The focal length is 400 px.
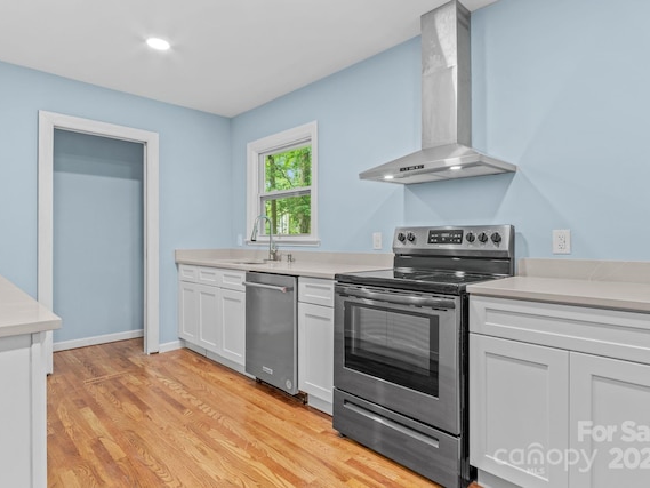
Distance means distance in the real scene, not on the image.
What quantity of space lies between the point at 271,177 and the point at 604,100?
2.92 metres

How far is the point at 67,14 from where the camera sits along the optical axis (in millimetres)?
2479

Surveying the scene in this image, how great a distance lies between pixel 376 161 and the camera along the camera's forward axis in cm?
294

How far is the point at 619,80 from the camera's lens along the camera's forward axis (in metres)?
1.87

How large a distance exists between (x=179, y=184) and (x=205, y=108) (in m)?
0.84

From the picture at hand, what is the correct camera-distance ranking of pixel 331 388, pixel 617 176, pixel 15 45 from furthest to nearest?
pixel 15 45 > pixel 331 388 > pixel 617 176

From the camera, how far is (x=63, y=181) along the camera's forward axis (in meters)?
4.04

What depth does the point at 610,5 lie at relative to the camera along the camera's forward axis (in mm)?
1904

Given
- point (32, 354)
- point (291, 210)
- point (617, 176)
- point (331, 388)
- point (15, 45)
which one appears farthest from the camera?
point (291, 210)

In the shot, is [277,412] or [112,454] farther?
[277,412]

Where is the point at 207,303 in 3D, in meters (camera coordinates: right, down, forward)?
(-1.05, 0.53, 3.62)

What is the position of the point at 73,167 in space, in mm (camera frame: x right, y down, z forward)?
(-2538, -773, 4111)

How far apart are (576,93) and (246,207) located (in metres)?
3.11

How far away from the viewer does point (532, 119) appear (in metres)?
2.15

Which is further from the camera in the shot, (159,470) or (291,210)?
(291,210)

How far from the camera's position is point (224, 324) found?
3374mm

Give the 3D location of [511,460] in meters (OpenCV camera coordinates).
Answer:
(0.76, 0.89, 1.65)

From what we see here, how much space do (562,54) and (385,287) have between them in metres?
1.49

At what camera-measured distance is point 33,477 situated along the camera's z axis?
101 centimetres

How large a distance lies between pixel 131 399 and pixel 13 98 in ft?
8.14

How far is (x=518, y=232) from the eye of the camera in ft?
7.22

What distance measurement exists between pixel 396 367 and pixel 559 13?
78.3 inches

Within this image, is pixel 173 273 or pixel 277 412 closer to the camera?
pixel 277 412
